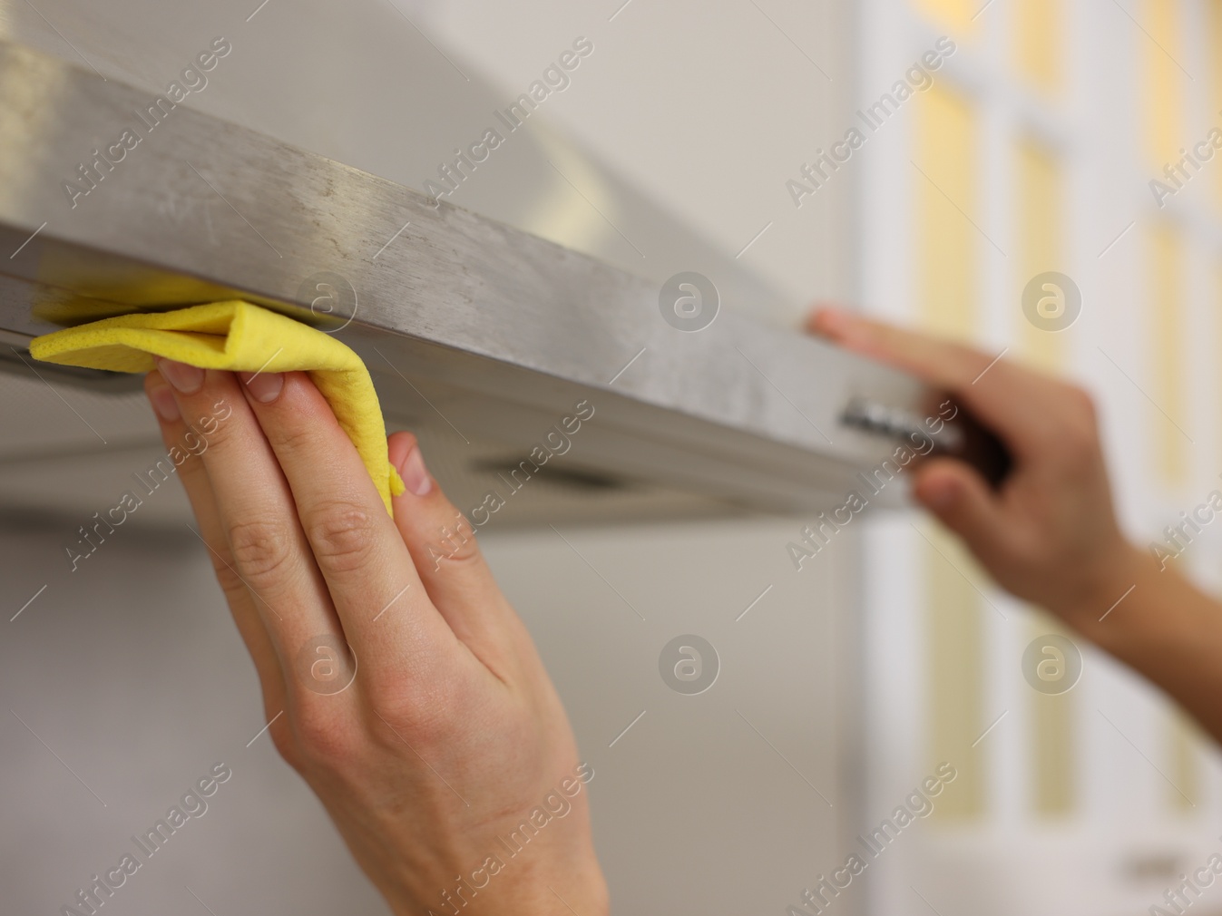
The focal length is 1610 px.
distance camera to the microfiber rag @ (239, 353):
0.398 meters
